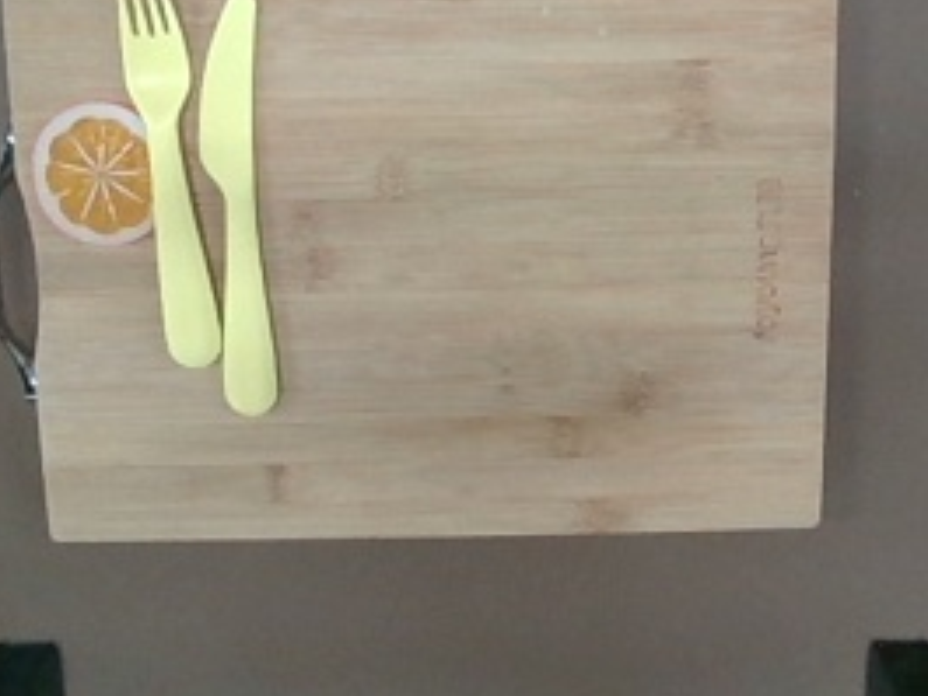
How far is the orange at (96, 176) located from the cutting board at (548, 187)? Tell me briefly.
18.0 cm
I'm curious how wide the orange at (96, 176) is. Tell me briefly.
About 4.7 cm.
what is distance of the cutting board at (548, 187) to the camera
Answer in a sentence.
It's 54.9 cm away.
